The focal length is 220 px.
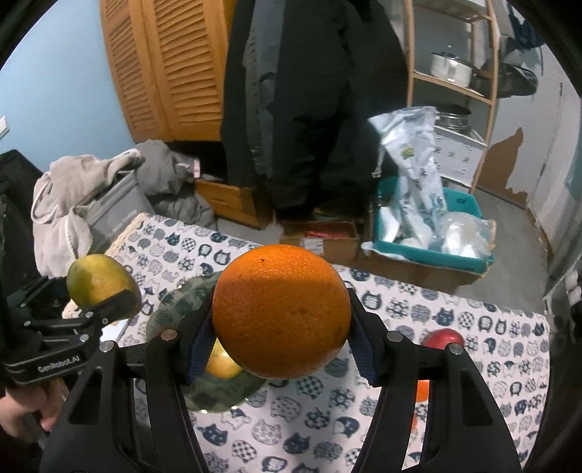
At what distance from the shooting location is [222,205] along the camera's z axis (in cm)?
99.4

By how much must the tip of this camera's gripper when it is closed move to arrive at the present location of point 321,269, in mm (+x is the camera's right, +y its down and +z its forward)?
(15, -23, -41)

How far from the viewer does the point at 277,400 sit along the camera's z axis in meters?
0.253

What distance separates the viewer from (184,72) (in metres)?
0.577

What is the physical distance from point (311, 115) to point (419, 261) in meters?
0.421

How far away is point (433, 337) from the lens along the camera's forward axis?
0.267 metres

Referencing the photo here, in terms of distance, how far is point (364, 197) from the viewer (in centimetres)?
61.9

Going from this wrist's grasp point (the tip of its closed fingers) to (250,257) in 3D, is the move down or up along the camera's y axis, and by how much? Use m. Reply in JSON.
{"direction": "up", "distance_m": 0.028}

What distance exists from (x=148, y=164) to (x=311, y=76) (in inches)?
26.24

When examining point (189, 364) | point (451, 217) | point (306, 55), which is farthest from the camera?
point (451, 217)

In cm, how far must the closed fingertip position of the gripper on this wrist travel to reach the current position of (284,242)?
66.8

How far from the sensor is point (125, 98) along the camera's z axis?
762 mm

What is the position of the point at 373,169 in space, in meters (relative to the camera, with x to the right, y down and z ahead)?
(0.239, -0.172, 0.530)

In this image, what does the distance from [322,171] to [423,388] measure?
0.591 meters

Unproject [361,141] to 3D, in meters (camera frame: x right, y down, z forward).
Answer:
(0.199, -0.235, 0.501)

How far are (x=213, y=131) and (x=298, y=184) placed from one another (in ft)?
1.294

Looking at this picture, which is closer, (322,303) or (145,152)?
(322,303)

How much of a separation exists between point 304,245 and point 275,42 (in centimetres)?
62.5

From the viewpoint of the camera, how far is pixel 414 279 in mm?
510

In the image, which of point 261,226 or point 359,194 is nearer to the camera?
point 359,194

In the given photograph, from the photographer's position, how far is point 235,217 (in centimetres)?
101.2

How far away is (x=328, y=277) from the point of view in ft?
0.286

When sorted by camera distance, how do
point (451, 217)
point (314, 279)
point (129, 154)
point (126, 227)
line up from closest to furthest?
point (314, 279) < point (451, 217) < point (126, 227) < point (129, 154)

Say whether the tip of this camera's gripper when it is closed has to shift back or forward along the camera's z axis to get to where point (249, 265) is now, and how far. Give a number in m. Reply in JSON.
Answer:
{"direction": "back", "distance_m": 0.041}

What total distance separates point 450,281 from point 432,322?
25.3 cm

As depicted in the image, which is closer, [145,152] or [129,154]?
[129,154]

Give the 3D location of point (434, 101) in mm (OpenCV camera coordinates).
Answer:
(600, -524, 606)
